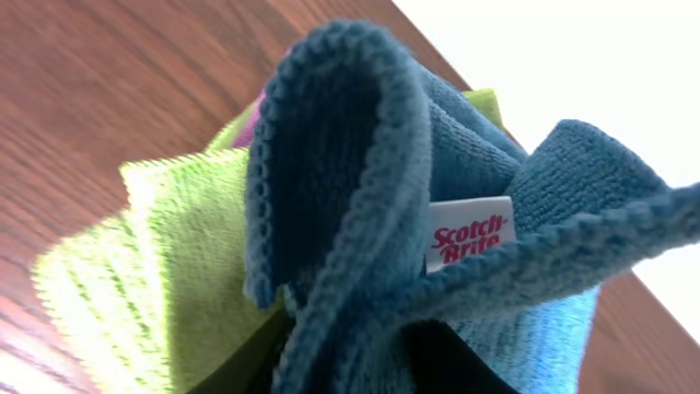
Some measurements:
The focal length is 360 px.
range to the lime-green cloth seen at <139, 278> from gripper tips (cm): 5.7
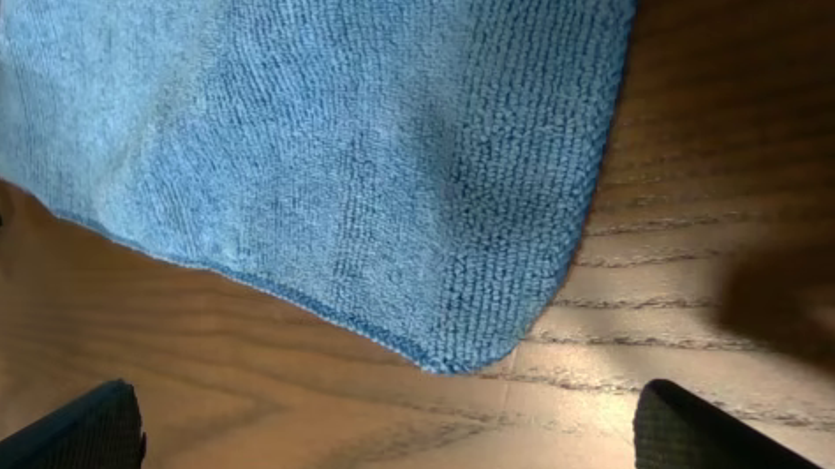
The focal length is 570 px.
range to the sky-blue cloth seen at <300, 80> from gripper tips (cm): 9.6
